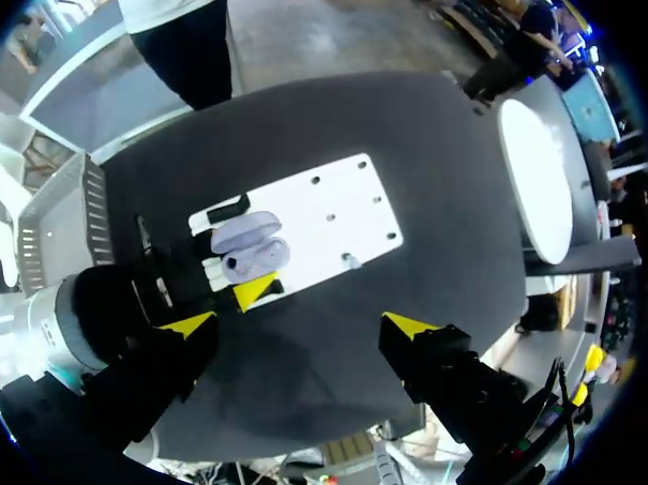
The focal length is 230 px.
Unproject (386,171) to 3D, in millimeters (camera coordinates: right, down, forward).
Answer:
(103, -116, 352)

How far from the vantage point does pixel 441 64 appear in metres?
1.341

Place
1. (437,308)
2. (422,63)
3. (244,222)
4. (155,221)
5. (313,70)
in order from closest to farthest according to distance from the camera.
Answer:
1. (244,222)
2. (155,221)
3. (437,308)
4. (313,70)
5. (422,63)

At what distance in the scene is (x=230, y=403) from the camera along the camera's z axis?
0.285 metres

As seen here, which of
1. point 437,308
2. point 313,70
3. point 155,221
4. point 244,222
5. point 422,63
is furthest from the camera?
point 422,63

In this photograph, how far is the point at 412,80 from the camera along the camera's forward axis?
37.8 cm

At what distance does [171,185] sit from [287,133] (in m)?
0.203

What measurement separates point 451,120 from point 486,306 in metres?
0.406

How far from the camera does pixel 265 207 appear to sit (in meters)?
0.312

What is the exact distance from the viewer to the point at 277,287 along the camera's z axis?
0.276 metres

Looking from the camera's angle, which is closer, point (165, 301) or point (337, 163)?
point (165, 301)

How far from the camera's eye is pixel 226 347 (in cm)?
29.4

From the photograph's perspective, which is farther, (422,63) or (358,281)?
(422,63)

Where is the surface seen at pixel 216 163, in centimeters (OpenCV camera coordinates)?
(-16.3, -12.2, 30.5)

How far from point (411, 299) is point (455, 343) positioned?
0.299 m

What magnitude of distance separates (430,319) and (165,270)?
39.1cm

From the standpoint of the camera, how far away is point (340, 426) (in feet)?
1.034

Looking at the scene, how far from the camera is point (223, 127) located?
30.9cm

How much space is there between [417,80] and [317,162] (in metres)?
0.328

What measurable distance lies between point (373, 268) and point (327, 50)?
5.139 feet

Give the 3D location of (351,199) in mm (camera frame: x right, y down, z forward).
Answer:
(42, -64, 334)

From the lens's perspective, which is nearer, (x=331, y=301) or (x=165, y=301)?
(x=165, y=301)

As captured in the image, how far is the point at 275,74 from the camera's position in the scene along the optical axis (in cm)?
107.2
